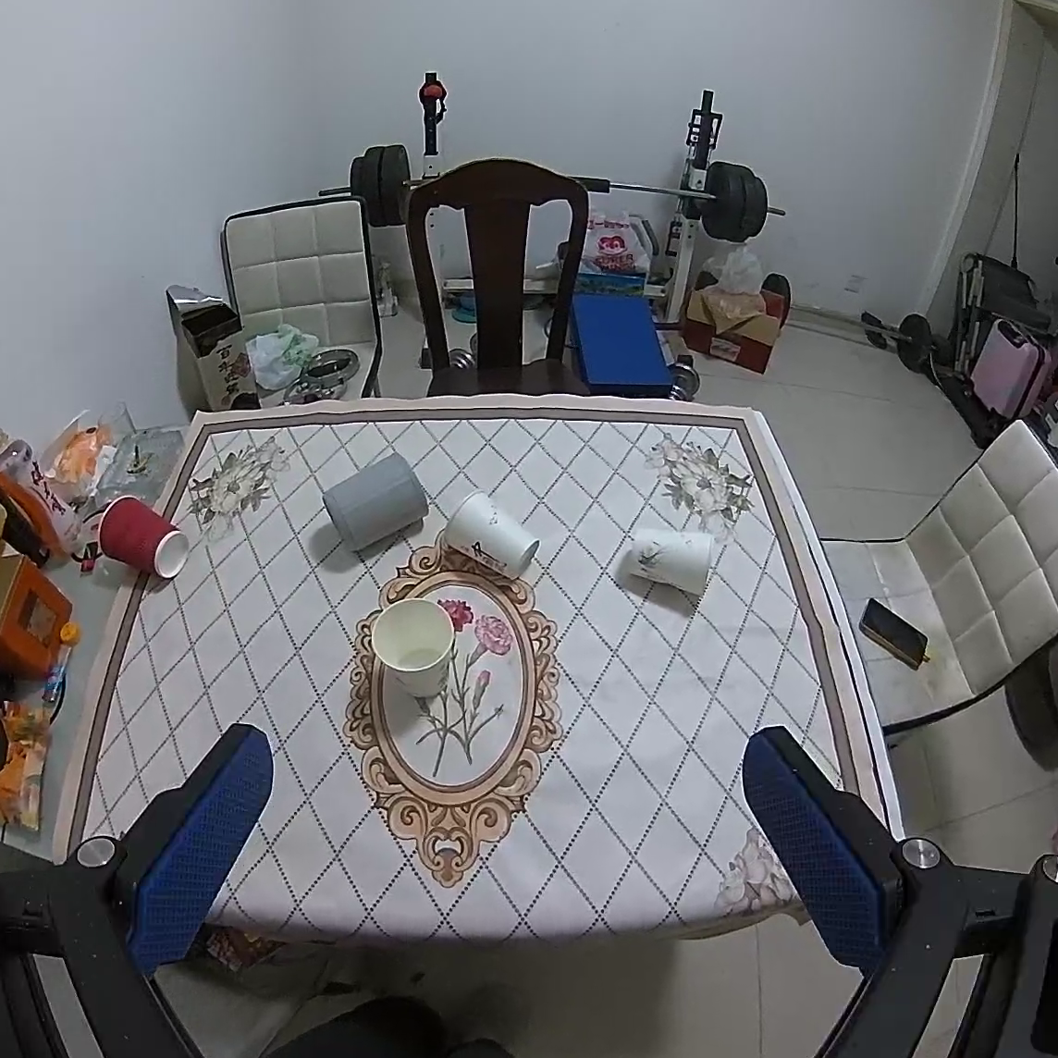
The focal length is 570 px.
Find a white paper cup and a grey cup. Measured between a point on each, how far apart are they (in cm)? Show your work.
White paper cup: pixel (482, 529), depth ≈ 61.0 cm
Grey cup: pixel (379, 500), depth ≈ 61.9 cm
Offset across the image ≈ 11.9 cm
Depth offset = 61.9 - 61.0 = 0.9 cm
Straight-line distance = √(offset across the image² + depth offset²) = √(11.9² + 0.9²) = 11.9 cm
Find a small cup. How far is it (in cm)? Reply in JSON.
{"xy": [138, 537], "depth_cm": 59.5}
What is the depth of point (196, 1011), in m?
0.481
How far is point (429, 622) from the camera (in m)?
0.521
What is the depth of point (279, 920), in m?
0.423
